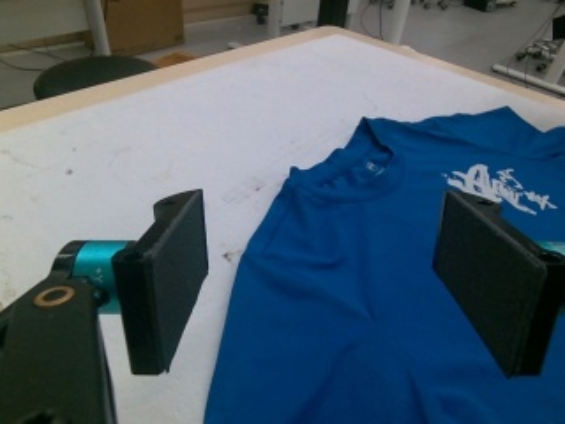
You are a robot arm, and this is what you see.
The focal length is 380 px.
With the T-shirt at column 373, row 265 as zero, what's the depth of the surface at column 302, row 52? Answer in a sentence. That's about 31.7 centimeters.
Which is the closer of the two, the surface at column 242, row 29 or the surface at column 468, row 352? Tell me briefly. Closer: the surface at column 468, row 352
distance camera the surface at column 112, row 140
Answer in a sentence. The surface at column 112, row 140 sits about 34.7 centimeters away.
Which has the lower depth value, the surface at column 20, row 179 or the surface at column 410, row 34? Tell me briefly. Looks like the surface at column 20, row 179.
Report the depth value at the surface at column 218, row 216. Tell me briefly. Roughly 28.3 centimeters.
